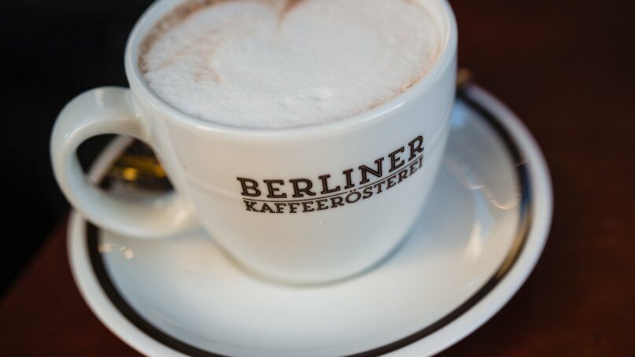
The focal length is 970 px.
direct distance the cappuccino cup at (280,113)–the cup rim at (297,130) = 0.6in
the white saucer at (344,314) or the cup rim at (297,130) in front = the cup rim
